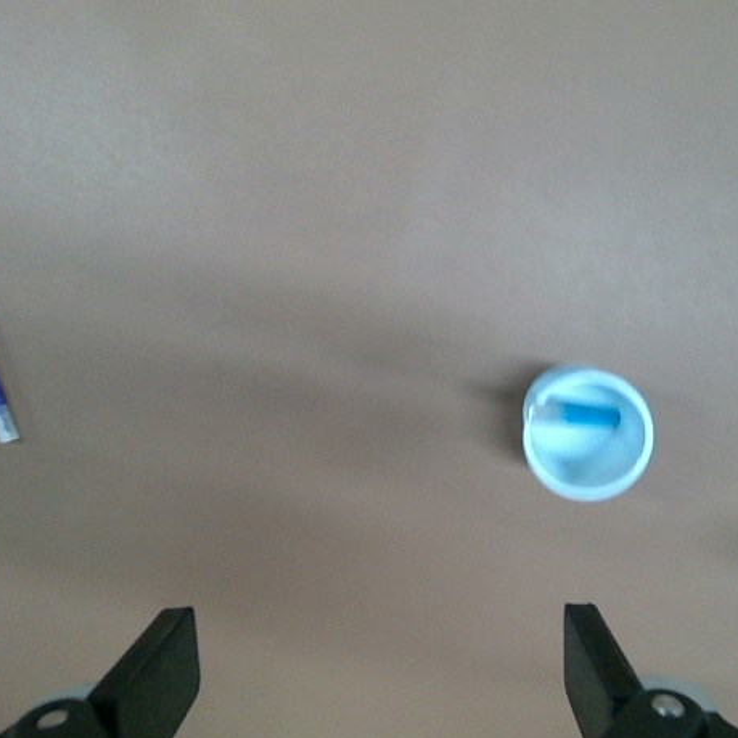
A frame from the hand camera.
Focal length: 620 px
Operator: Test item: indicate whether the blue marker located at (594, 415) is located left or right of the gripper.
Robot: right
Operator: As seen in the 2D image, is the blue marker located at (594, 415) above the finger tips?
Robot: yes
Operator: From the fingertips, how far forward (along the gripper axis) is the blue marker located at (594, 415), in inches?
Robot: 13.7
